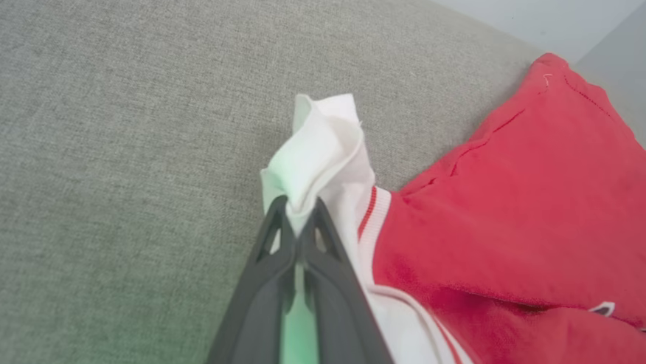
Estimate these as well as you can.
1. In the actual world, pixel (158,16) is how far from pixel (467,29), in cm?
26.1cm
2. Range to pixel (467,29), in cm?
31.6cm
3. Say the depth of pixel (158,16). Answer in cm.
18.2cm
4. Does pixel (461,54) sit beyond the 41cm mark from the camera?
No
